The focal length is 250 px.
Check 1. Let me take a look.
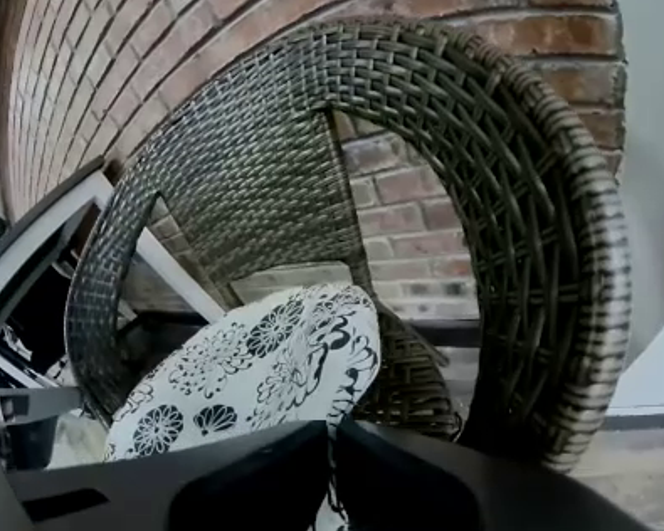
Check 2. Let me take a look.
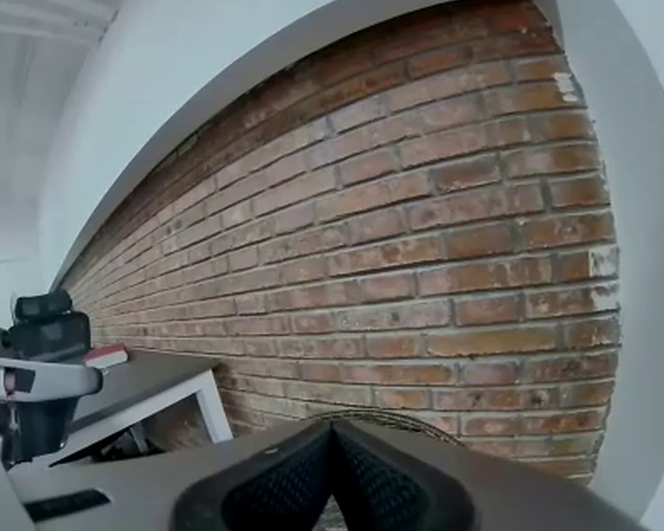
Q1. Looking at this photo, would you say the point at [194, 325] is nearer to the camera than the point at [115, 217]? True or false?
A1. true

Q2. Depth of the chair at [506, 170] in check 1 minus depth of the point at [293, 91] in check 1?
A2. -14 cm

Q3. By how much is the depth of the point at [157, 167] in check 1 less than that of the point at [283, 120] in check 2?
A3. 25 cm

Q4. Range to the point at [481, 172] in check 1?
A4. 11 cm

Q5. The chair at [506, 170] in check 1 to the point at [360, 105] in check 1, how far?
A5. 14 cm

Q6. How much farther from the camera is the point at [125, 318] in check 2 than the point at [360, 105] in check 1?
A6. 94 cm

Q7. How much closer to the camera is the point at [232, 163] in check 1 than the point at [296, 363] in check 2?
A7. 28 cm

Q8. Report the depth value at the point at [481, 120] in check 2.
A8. 38 cm

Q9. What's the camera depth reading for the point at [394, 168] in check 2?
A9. 46 cm

